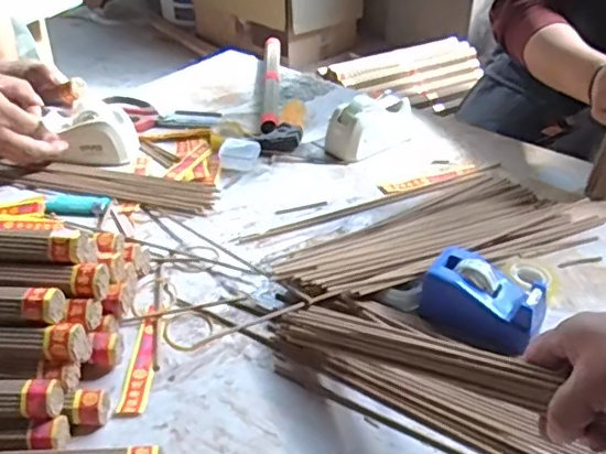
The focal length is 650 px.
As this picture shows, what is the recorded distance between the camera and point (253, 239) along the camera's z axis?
0.668 metres

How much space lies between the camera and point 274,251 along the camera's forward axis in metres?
0.652

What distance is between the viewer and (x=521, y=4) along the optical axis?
0.860 m

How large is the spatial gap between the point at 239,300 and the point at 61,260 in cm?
16.3

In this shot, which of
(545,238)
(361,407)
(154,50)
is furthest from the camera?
(154,50)

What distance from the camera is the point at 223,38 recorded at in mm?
2224

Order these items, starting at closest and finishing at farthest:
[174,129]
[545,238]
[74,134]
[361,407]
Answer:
[361,407], [545,238], [74,134], [174,129]

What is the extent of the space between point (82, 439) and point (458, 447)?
10.66 inches

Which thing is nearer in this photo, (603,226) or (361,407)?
(361,407)

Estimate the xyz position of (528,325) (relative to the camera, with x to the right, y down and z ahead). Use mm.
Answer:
(181, 79, 521)

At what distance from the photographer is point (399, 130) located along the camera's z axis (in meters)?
0.822

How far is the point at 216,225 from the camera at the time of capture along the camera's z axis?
687mm

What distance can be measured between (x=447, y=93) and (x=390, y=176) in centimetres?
53.0

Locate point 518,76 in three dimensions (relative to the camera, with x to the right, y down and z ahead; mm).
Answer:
(331, -231, 997)

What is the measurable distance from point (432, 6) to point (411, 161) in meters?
1.381

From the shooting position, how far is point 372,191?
746 millimetres

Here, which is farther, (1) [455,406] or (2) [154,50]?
(2) [154,50]

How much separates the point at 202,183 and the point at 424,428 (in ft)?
1.282

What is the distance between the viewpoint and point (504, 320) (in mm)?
529

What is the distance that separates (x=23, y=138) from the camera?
2.367 feet

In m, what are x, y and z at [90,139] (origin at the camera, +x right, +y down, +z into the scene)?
(-0.250, -0.103, 0.764)

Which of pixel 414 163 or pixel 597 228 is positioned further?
pixel 414 163

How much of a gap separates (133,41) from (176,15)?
0.196 m
